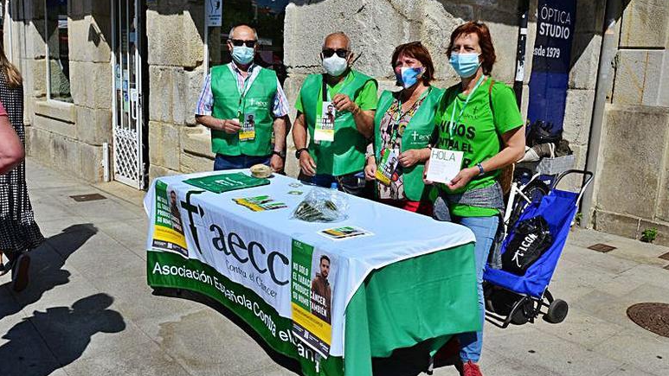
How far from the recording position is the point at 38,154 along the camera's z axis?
10512mm

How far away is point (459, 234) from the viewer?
311 cm

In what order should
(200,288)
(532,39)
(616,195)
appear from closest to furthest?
1. (200,288)
2. (532,39)
3. (616,195)

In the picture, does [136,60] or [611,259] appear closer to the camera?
[611,259]

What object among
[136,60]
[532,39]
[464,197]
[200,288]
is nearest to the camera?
[464,197]

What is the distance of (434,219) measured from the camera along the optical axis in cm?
345

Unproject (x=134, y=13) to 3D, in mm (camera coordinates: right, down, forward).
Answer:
(-2564, -2242, 8072)

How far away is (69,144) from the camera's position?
9.38 m

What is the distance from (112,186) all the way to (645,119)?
21.7ft

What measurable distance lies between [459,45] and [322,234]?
1272 mm

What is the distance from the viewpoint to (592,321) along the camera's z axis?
435 cm

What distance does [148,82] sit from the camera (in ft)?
27.4

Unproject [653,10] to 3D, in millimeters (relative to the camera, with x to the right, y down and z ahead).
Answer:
(3173, -1763, 6229)

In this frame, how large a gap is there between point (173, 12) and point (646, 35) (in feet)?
16.5

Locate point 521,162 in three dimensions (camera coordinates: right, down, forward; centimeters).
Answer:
(166, -22, 557)

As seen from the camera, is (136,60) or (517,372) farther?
(136,60)

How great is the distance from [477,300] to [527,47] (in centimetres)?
312

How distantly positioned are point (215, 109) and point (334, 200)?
1.61 m

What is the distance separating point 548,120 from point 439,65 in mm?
2305

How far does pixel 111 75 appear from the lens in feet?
28.3

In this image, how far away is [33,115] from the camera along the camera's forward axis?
412 inches

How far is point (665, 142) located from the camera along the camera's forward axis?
20.6ft
